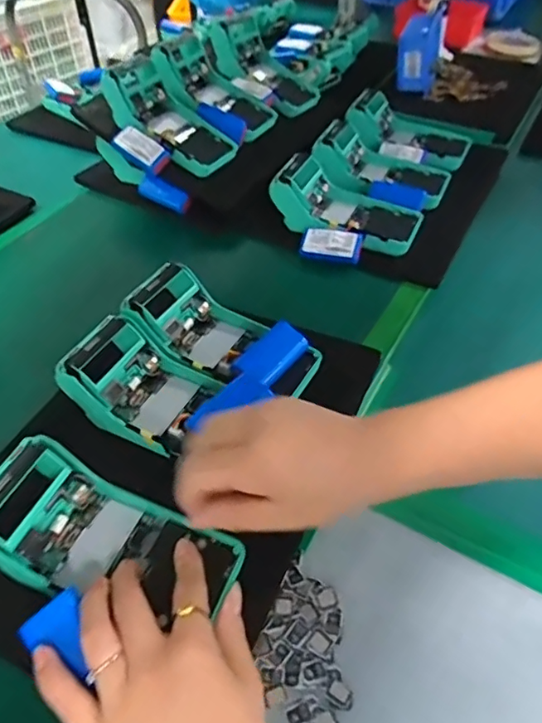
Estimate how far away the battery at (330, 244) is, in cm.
61.0
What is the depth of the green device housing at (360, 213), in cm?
63.8
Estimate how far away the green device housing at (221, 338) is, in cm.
48.9
